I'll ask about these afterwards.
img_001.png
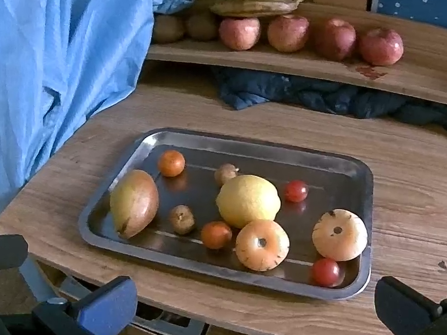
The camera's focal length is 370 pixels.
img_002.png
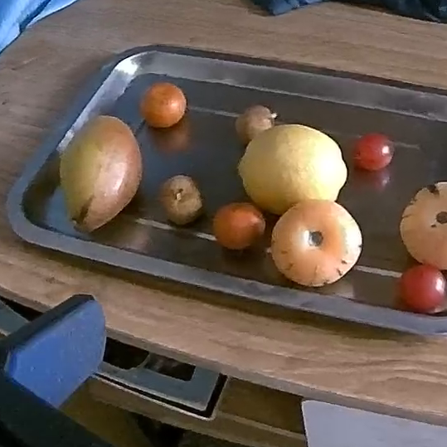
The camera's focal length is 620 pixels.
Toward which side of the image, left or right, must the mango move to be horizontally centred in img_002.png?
Right
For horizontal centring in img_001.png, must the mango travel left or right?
Right
